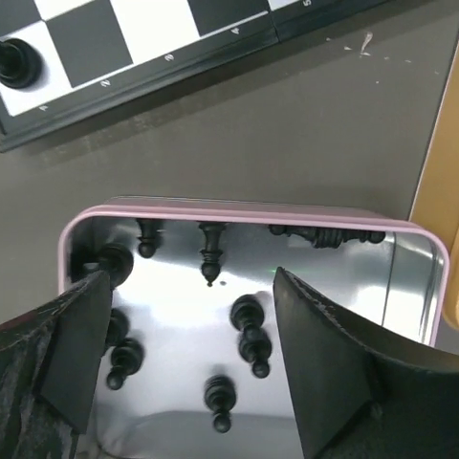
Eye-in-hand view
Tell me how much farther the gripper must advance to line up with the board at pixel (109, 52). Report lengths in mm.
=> 111mm.
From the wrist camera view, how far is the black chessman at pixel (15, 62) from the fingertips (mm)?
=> 137mm.
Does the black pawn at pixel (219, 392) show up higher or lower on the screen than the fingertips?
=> Lower.
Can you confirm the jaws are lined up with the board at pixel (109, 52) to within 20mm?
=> No.
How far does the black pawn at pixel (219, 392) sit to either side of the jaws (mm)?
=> 15mm right.
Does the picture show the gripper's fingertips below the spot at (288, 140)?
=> Yes.
